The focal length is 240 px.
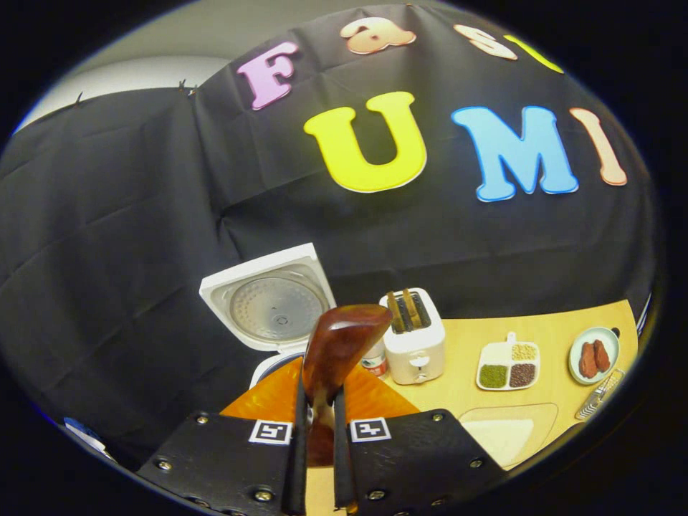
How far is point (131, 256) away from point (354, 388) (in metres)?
0.86

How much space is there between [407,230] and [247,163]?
1.990ft

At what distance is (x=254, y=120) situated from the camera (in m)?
0.63

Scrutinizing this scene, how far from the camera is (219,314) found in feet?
1.24

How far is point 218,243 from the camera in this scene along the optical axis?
83.1 cm

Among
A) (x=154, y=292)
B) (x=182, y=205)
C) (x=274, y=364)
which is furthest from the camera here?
(x=182, y=205)

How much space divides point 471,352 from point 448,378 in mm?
101

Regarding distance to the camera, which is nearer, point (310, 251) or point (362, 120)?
point (310, 251)

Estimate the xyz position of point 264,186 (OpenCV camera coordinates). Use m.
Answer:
(-0.272, -0.284, 0.733)

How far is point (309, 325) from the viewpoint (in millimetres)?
441

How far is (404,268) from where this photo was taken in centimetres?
69.0

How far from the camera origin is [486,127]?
0.42 metres

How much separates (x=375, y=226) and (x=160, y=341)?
915mm

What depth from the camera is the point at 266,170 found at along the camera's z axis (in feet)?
2.31

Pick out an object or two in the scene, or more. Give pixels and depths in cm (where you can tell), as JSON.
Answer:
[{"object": "bench", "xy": [559, 337]}, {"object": "pale tray", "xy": [506, 429]}, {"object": "small bottle", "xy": [373, 357], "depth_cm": 43.6}, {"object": "wooden spoon", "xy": [340, 348], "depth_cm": 7.7}, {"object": "cooker lid", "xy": [272, 304], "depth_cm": 39.9}]

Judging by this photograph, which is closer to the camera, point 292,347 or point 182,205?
point 292,347

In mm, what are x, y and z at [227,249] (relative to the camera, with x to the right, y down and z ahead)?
(-469, -40, 849)

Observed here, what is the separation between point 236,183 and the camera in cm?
76.8
